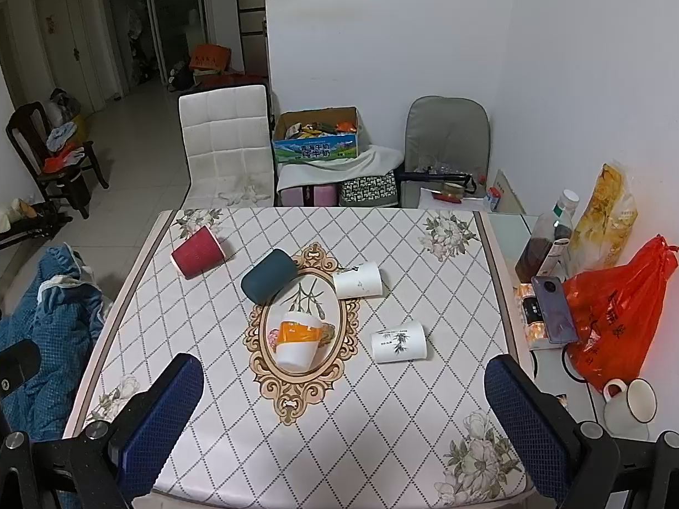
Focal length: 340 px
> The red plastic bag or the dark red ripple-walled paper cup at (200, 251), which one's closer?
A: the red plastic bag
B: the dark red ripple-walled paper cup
A
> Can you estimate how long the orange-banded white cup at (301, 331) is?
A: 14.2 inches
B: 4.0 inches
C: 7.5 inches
B
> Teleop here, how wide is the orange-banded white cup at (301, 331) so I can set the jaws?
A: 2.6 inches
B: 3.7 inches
A
